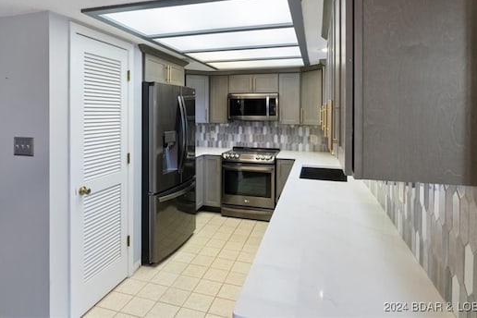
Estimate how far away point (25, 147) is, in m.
1.90
